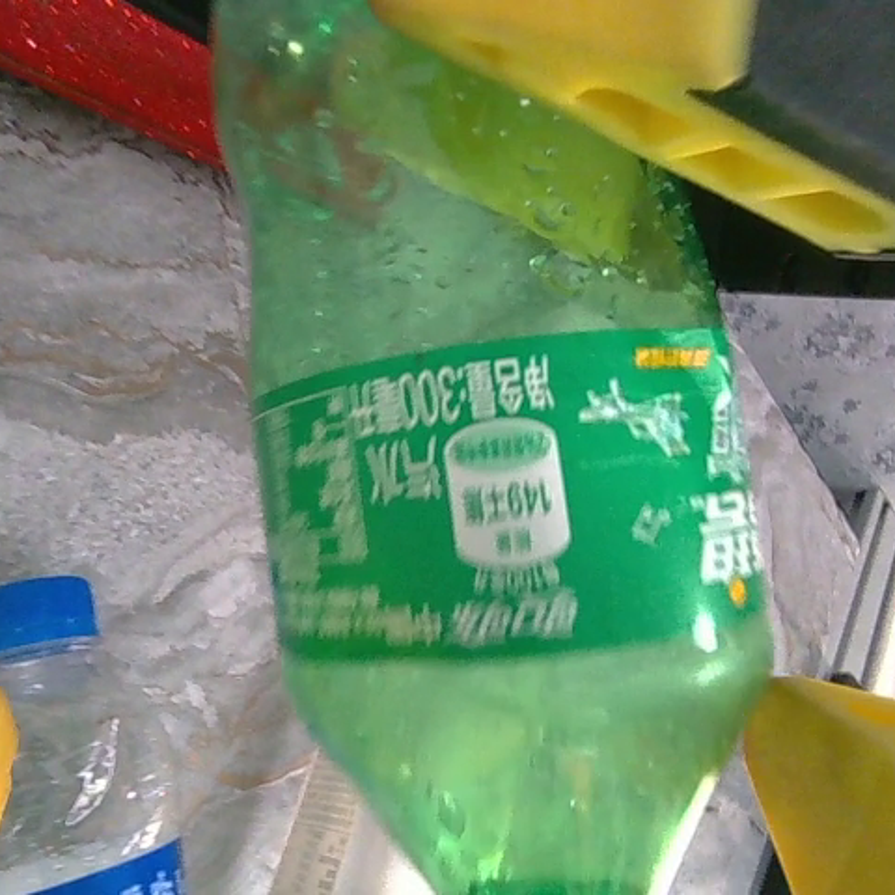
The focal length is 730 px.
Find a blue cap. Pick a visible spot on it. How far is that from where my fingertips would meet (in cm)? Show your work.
Where the fingertips would meet: pixel (375, 723), depth ≈ 9.3 cm
Blue cap: pixel (40, 610), depth ≈ 18.6 cm
Forward = object depth − fingertip depth = 18.6 − 9.3 = 9.3 cm
Right of the fingertips ≈ -8.4 cm
Down from the fingertips ≈ 0.6 cm
Straight-line distance = √(forward² + right² + down²) = √(9.3² + (-8.4)² + 0.6²) = 12.5 cm
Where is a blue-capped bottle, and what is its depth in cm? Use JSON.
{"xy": [88, 828], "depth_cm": 16.4}
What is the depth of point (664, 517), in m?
0.07
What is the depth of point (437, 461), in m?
0.07
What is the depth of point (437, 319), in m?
0.08
